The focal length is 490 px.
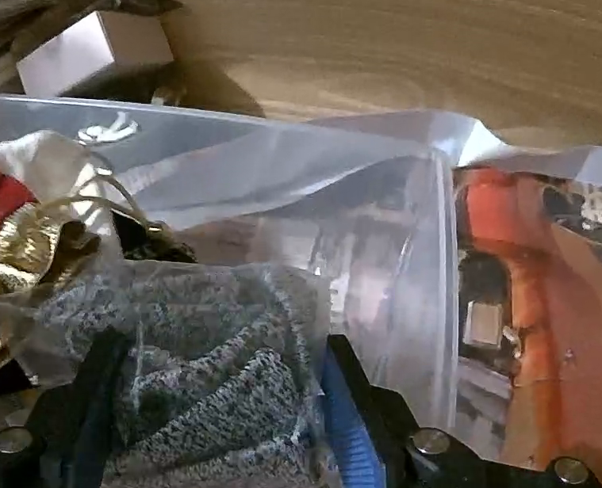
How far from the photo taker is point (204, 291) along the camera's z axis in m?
0.119

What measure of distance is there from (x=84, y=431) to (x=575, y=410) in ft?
0.635

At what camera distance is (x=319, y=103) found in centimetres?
30.7

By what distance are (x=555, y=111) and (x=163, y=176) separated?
0.771 ft

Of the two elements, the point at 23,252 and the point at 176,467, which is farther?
the point at 23,252

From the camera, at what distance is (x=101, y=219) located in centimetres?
14.7

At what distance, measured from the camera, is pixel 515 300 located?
22.7 cm

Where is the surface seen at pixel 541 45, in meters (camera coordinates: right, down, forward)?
(0.143, -0.110, 0.241)

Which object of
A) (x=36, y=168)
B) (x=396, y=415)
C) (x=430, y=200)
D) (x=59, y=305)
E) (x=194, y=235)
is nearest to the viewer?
(x=396, y=415)

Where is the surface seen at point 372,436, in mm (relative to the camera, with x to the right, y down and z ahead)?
(14, 34, 82)

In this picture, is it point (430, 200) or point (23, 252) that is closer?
point (23, 252)

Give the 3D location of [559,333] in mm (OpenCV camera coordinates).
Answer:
(127, 43, 212)

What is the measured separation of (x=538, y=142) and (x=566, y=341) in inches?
5.13

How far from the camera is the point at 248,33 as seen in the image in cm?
28.7

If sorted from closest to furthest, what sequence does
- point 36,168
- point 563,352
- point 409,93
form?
point 36,168 → point 563,352 → point 409,93

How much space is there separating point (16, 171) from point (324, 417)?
0.428ft

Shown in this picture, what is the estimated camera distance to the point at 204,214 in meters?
0.258

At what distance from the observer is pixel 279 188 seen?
26.7 centimetres

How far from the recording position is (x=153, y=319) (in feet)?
0.367

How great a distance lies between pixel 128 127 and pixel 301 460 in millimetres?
173

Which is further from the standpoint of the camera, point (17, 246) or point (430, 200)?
point (430, 200)

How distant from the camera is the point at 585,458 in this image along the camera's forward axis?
164 mm

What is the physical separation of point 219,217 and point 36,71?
0.144 metres
